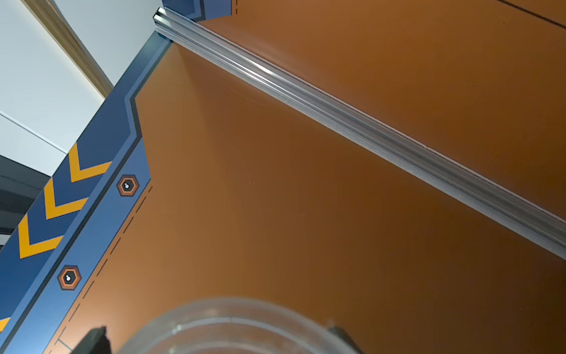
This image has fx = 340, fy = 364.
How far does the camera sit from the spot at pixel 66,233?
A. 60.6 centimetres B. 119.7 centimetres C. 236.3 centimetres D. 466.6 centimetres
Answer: A
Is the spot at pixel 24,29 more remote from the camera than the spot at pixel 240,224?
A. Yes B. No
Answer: A
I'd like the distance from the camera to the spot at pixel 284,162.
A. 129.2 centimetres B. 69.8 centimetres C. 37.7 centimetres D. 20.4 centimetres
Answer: B
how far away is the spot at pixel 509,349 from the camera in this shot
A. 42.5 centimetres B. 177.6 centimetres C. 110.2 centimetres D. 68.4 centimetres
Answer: D
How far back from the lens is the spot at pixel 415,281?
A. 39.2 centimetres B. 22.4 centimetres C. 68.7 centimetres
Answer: C
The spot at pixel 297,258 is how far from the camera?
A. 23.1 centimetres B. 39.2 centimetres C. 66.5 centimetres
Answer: C
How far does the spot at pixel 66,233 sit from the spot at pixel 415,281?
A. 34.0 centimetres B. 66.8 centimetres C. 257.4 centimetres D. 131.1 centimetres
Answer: B
